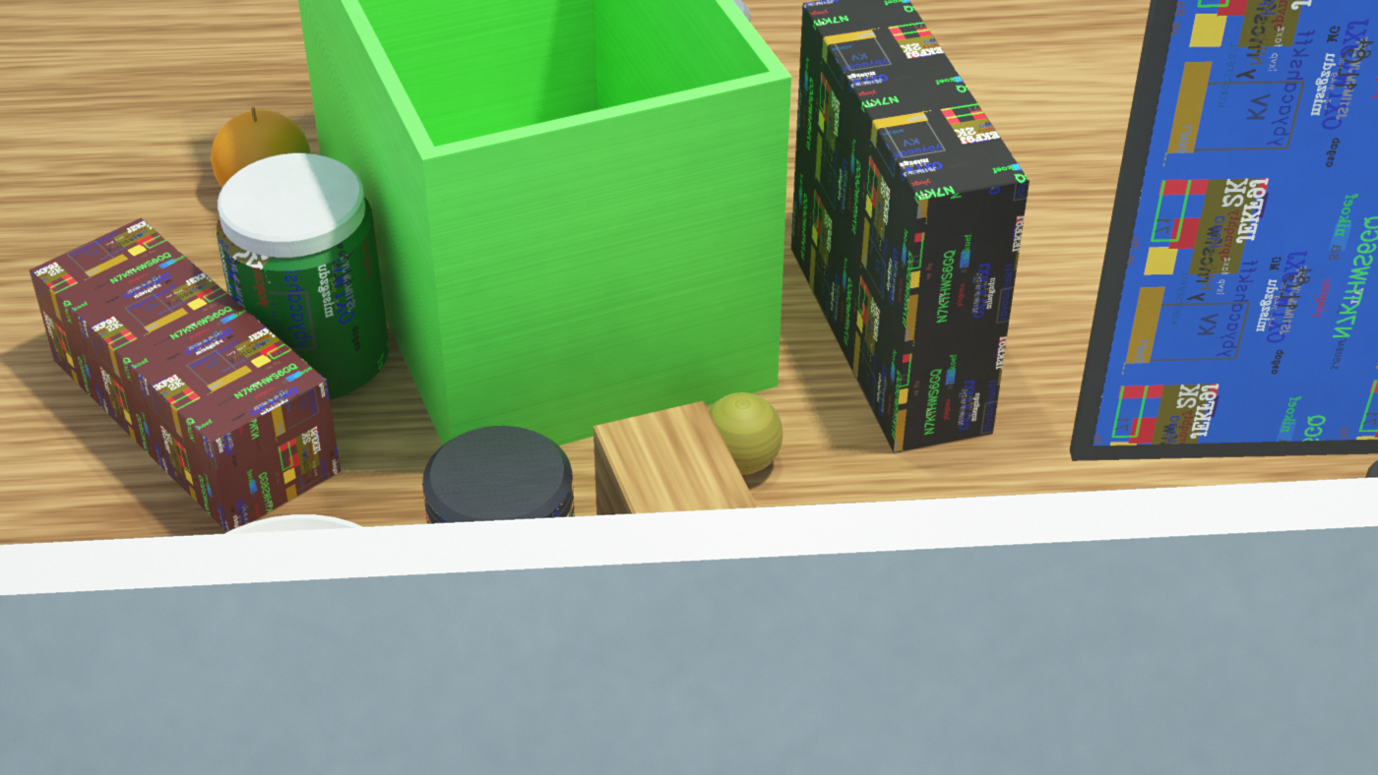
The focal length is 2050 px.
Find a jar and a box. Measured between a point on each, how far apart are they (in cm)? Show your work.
Jar: pixel (307, 263), depth ≈ 113.5 cm
Box: pixel (905, 219), depth ≈ 108.1 cm
Offset in the image plane ≈ 32.6 cm
Depth offset = 113.5 - 108.1 = 5.4 cm
Total distance = √(offset in the image plane² + depth offset²) = √(32.6² + 5.4²) = 33.0 cm
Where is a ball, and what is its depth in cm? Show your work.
Location: (748, 430)
Edge pixels: (733, 393), (769, 463)
Apparent size = √((769 - 733)² + (463 - 393)²) = 79 px
Real size ≈ 4.4 cm
Distance from the camera = focal length × real size / apparent size = 2050 × 4.4 / 79 = 114.2 cm
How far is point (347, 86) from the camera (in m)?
1.177
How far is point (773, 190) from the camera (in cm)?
111.7
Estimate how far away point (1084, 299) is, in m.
1.280
